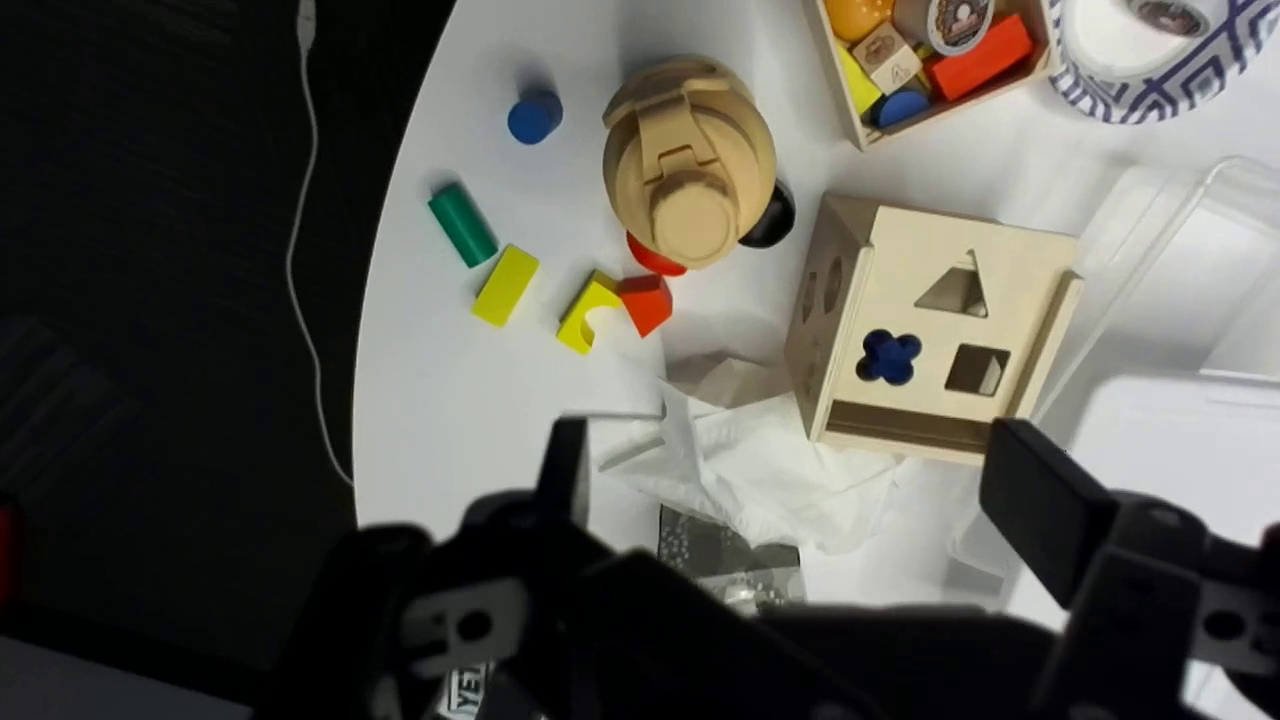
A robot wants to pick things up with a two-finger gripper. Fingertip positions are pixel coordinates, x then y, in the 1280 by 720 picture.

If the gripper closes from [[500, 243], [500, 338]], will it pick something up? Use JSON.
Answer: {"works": false, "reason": "blocked"}

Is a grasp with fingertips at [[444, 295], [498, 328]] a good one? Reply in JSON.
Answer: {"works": false, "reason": "slips"}

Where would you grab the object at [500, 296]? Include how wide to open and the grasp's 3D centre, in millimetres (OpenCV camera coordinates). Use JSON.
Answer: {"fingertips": [[461, 292], [541, 306]], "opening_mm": 69, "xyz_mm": [-123, -53, 623]}

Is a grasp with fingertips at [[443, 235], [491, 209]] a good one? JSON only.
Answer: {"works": true}

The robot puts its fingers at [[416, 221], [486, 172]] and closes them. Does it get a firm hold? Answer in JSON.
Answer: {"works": true}

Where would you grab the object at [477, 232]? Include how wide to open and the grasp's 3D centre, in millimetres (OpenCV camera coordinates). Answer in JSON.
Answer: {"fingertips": [[436, 180], [497, 261]], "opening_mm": 78, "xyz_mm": [-144, -113, 592]}

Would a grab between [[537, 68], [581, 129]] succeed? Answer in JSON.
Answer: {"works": false, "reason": "slips"}

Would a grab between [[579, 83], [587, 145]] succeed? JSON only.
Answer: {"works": false, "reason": "misses"}

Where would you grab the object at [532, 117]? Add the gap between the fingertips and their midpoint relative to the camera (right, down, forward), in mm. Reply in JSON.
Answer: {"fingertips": [[515, 85], [558, 146]], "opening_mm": 51, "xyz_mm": [-79, -178, 531]}

